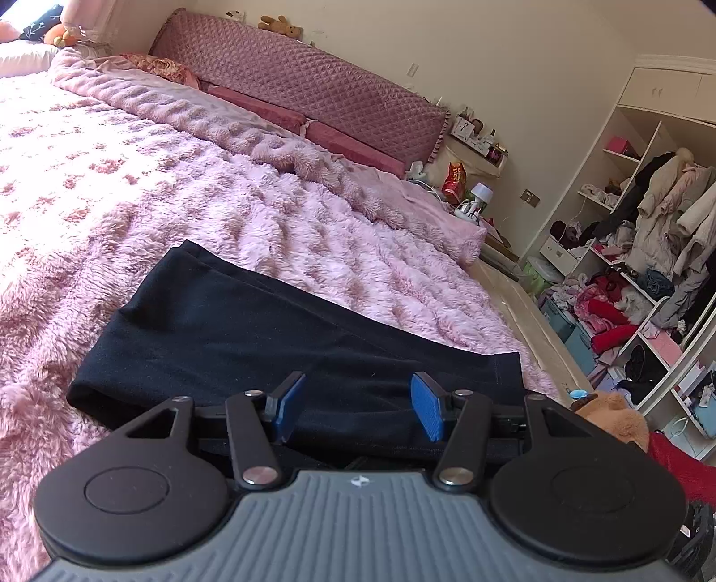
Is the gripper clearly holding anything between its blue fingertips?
No, the blue fingertips are apart with nothing clearly gripped between them, though a dark folded cloth lies right in front of them.
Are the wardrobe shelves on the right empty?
No, the wardrobe shelves are filled with clothes and other items.
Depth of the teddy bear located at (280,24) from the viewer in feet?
5.1
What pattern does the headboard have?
The headboard has a quilted diamond pattern.
